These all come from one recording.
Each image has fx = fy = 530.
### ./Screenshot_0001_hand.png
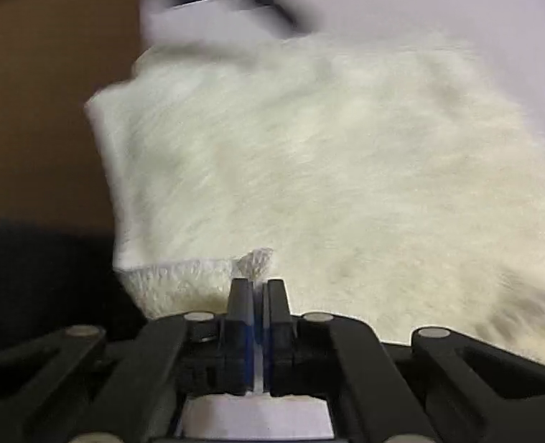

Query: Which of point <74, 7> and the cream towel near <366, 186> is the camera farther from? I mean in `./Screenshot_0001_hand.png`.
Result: Point <74, 7>
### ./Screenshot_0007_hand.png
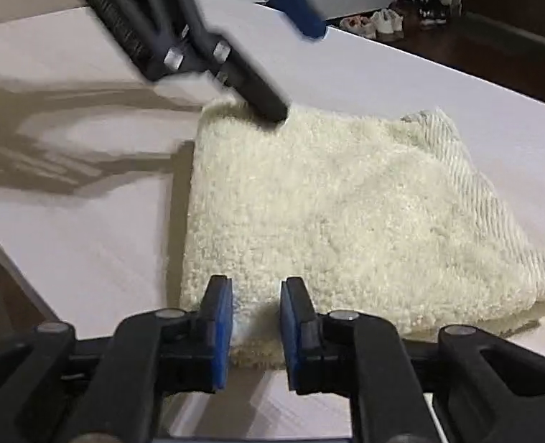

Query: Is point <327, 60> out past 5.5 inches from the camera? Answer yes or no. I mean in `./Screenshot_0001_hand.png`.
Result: Yes
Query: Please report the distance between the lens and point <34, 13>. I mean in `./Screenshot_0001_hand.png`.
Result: About 60 inches
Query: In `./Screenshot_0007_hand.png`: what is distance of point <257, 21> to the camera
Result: About 20 inches
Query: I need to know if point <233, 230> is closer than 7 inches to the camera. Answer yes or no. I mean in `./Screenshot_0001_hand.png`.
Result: No
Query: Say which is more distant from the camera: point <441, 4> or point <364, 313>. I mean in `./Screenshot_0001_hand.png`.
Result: Point <441, 4>
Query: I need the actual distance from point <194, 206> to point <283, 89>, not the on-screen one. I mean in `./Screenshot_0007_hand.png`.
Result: About 7 inches
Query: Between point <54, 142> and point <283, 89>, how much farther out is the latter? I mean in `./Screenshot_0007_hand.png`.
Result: About 3 inches
